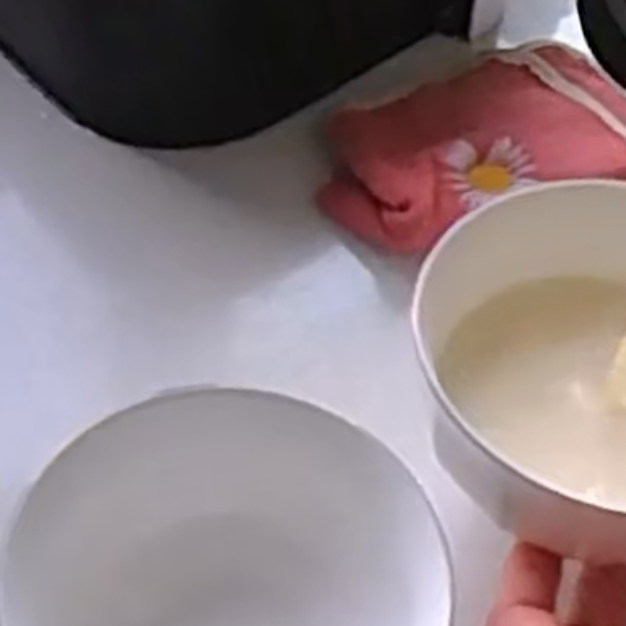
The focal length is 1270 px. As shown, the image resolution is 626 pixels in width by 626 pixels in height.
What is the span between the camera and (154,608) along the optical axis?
1.192ft

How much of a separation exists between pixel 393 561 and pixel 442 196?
18.2 centimetres

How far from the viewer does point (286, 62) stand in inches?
23.20

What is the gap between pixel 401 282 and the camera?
50.3cm

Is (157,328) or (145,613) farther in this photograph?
(157,328)

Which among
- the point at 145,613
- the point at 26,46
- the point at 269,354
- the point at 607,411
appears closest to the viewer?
the point at 145,613

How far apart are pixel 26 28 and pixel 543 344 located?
277 mm

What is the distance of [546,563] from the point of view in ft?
1.240

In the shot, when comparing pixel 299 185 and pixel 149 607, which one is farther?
pixel 299 185

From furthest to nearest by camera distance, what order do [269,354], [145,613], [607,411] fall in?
[269,354] > [607,411] > [145,613]

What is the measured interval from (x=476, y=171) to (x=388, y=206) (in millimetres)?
45

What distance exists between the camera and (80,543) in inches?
14.22

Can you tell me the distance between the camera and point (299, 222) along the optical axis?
51.8 centimetres

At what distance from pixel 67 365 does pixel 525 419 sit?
0.602 ft

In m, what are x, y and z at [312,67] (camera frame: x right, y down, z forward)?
(-0.001, -0.114, 0.593)

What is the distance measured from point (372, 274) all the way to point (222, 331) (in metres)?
0.063

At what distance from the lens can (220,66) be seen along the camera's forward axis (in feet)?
1.911

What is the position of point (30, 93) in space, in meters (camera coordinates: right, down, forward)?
(-0.129, -0.100, 0.574)

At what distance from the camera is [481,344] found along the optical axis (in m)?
0.422

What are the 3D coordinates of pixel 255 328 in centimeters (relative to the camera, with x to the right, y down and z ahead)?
(-2.3, 0.6, 49.8)

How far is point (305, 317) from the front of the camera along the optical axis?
1.636ft

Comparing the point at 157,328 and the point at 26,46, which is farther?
the point at 26,46

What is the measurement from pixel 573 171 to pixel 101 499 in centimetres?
25.0
